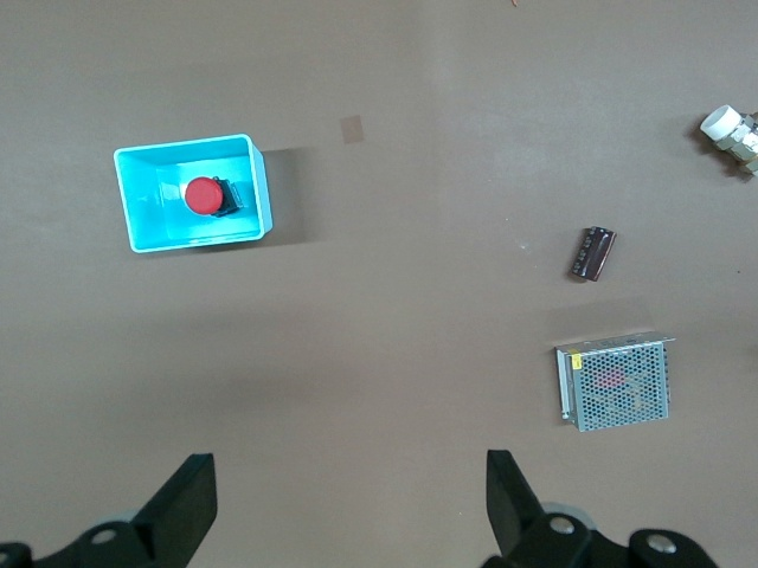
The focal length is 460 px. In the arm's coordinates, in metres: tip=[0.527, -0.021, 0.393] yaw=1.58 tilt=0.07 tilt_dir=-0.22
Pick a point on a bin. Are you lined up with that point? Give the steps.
Bin: pixel (141, 226)
Where the gripper would land: (379, 287)
Error right in the picture ≈ -0.260 m
Error up in the picture ≈ 0.081 m
Picture right, in the arm's axes = (cos(yaw), sin(yaw)) = (cos(1.58), sin(1.58)) = (-0.009, 1.000)
Picture up, in the arm's axes = (-sin(yaw), cos(yaw)) = (-1.000, -0.009)
Move = error right * picture right + error up * picture up = -0.260 * (-0.009, 1.000) + 0.081 * (-1.000, -0.009) = (-0.079, -0.261) m
Target = tip + move = (0.527, -0.021) + (-0.079, -0.261) = (0.448, -0.282) m
Distance to move = sqrt((-0.079)^2 + (-0.261)^2) = 0.273 m
Lined up (within 0.02 m)? 0.273 >= 0.02, so no
